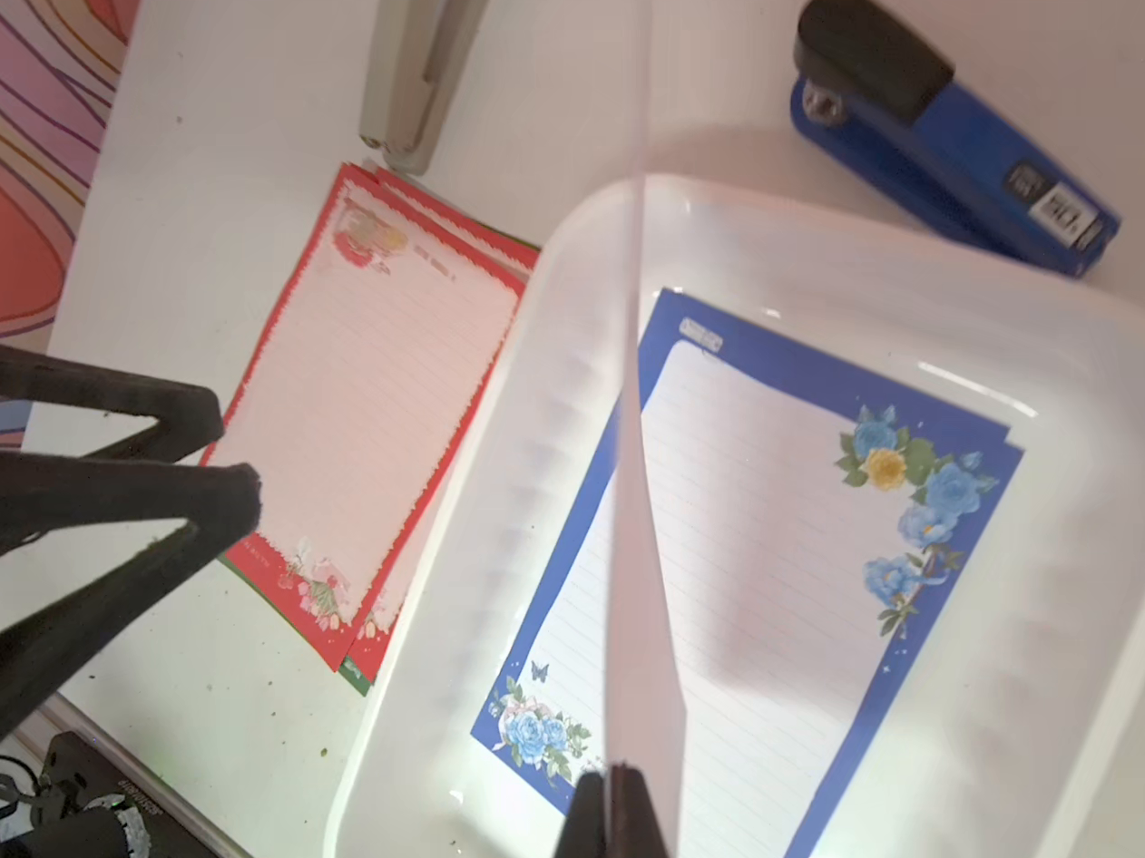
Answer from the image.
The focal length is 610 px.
[request] Would getting the close stationery paper near [394, 312] to the blue stapler involve moving it closer to the camera or farther from the camera?
A. closer B. farther
[reply] A.
[request] To place the blue stapler at the close stationery paper near [394, 312], would a person move it down or up in the picture?
A. down B. up
[reply] A.
[request] Left or right: which way does the close stationery paper near [394, 312] travel to reach the blue stapler in this shot?
A. right B. left
[reply] A.
